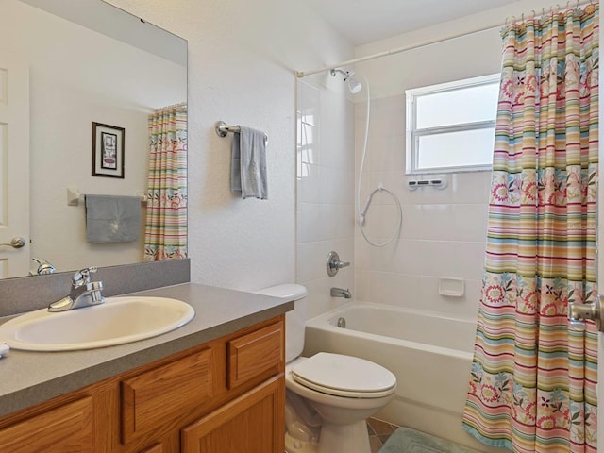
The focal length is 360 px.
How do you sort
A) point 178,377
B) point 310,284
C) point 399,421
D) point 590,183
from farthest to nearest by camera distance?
point 310,284 → point 399,421 → point 590,183 → point 178,377

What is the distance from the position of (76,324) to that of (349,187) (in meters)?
2.16

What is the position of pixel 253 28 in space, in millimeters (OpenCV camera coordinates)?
(-255, -1036, 1895)

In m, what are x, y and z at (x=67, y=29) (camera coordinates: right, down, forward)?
(-0.77, -0.64, 1.18)

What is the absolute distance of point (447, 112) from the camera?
2576 millimetres

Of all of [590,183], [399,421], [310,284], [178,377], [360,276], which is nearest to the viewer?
[178,377]

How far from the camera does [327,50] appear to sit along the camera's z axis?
8.42ft

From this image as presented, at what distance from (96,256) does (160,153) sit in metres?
0.46

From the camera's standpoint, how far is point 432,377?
1.84 m

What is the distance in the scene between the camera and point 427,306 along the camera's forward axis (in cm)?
260

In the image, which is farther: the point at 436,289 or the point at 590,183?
the point at 436,289

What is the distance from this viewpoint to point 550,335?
154 centimetres

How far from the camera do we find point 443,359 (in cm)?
181

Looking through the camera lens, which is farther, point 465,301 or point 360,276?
point 360,276

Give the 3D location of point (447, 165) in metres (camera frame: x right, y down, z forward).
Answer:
(1.03, -0.43, 2.55)

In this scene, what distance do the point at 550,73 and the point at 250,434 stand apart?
1.89 m

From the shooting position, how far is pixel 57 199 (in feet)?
3.81

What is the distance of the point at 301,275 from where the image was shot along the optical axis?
2.28 m

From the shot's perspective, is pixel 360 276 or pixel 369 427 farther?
pixel 360 276

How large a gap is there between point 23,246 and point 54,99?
47 centimetres

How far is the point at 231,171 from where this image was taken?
1.74 m

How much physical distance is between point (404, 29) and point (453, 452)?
2683 mm

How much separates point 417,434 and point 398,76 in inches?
92.5
